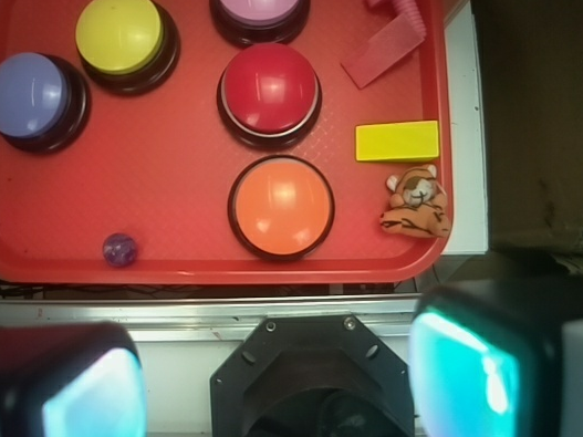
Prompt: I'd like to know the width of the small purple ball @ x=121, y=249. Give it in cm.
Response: Looks like 2.6cm.

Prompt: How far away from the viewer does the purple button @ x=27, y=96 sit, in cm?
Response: It's about 27.4cm away.

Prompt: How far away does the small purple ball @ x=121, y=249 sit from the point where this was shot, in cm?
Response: The camera is 28.1cm from the small purple ball @ x=121, y=249.

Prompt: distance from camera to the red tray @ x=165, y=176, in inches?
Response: Looks like 12.0in.

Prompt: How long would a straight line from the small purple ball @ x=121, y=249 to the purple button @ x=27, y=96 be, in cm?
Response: The distance is about 14.2cm.

